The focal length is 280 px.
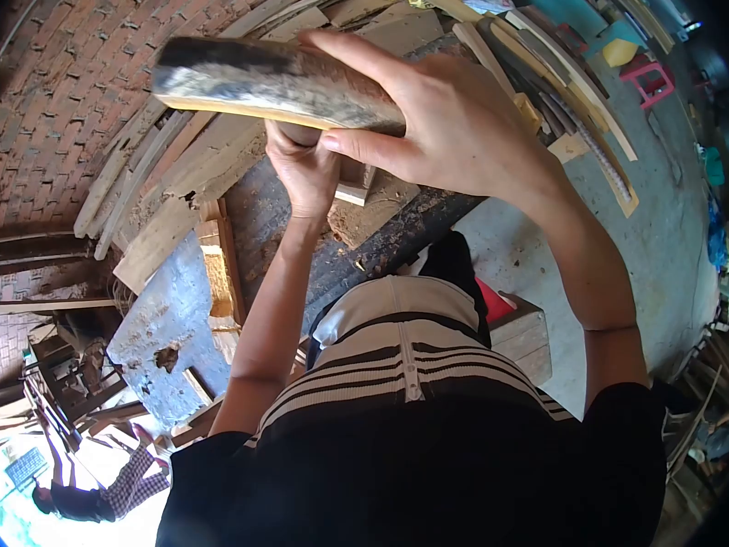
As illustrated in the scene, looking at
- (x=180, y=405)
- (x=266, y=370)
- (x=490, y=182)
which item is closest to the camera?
(x=490, y=182)

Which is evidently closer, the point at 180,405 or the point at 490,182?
the point at 490,182

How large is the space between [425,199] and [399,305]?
306 mm

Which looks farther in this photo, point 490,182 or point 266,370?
point 266,370

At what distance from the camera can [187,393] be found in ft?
2.300

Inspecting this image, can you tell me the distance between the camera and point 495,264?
1.269 m

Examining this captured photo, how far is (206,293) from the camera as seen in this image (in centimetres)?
64.4

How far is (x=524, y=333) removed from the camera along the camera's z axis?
0.759 metres

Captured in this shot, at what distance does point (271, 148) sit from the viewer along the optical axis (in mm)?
221

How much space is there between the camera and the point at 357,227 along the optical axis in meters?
0.462

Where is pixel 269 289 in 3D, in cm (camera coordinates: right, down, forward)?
(-10.3, 1.7, 29.4)

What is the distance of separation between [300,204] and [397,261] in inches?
15.03

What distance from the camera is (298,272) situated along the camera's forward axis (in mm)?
293

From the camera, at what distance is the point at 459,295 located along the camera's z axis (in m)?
0.417

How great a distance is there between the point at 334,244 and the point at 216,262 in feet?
0.959

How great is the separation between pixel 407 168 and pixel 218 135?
0.914 meters

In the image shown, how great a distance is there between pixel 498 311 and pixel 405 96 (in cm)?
88.6

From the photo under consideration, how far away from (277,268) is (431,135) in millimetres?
214

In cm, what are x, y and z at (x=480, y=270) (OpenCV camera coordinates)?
(56.7, -1.4, 129.3)

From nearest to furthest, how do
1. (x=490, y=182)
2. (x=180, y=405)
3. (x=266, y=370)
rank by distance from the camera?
(x=490, y=182) → (x=266, y=370) → (x=180, y=405)

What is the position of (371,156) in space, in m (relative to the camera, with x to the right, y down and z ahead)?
(0.004, -0.066, 0.151)

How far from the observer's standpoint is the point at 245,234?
618 mm
